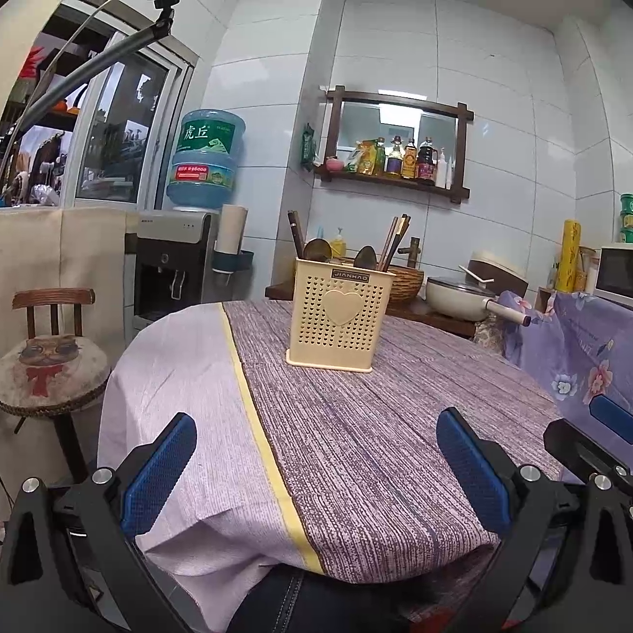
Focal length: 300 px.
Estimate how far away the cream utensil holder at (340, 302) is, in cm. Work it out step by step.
Physical size ≈ 12.9 cm
Opposite edges: (292, 311), (381, 322)
Size in the image = √((381 − 292)² + (322 − 311)²) = 90 px
Depth = focal length × physical size ÷ size in the image = 300 × 12.9 ÷ 90 = 43.0 cm
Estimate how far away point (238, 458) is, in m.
0.228
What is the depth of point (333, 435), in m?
0.283
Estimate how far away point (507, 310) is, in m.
0.842
